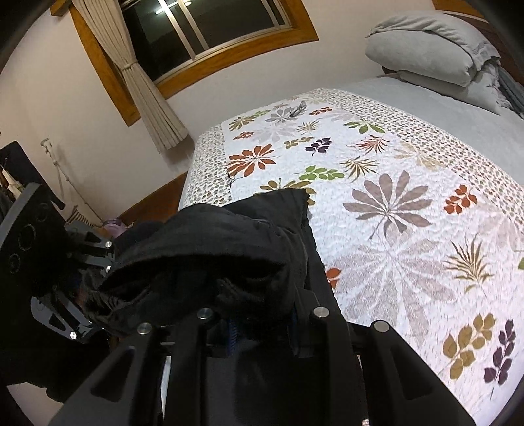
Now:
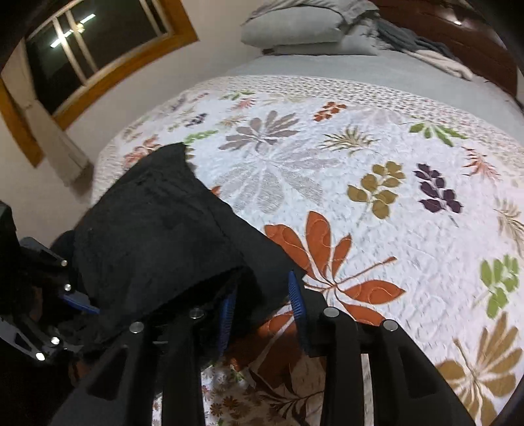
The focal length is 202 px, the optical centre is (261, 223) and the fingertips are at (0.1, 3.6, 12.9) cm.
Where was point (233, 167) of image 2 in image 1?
[357, 250]
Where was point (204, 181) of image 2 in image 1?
[322, 252]
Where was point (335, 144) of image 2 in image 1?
[458, 267]
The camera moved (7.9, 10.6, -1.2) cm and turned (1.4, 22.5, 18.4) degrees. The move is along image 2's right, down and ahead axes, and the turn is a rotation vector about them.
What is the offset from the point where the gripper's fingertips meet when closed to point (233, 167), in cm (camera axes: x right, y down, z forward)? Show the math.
Same point in image 1: (357, 250)
Lens distortion: small
With the camera's turn undone = (357, 250) rotated by (-1.4, -22.5, -18.4) degrees = (276, 235)
Disparity in y = 235 - 167 = 68 px
Pixels from centre = 235 - 223 = 12 px
Depth = (focal length * move down - pixels from centre * move ahead) / disparity = (202 * 10.6 - 12 * (-1.2)) / 68 = (2141.2 - (-14.4)) / 68 = 2155.6 / 68 = 31.7 cm
Right of the camera: about -4.5 cm
Down from the camera: about -9.0 cm
From the fingertips = (right, down, depth) - fingertips = (-4.5, -9.0, 31.7) - (0.1, 3.6, 12.9) = (-4.6, -12.6, 18.8) cm
Would closing now pinch that exact spot? no
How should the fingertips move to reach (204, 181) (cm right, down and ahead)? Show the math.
Same point in image 1: (322, 252)
Lens distortion: small
With the camera's turn undone = (322, 252) rotated by (-1.4, -22.5, -18.4) degrees = (249, 248)
Disparity in y = 248 - 181 = 67 px
Pixels from centre = 248 - 223 = 25 px
Depth = (focal length * move down - pixels from centre * move ahead) / disparity = (202 * 10.6 - 25 * (-1.2)) / 67 = (2141.2 - (-30)) / 67 = 2171.2 / 67 = 32.4 cm
Right of the camera: about -9.5 cm
Down from the camera: about -7.0 cm
From the fingertips = (right, down, depth) - fingertips = (-9.5, -7.0, 32.4) - (0.1, 3.6, 12.9) = (-9.6, -10.6, 19.5) cm
Would closing now pinch that exact spot? no
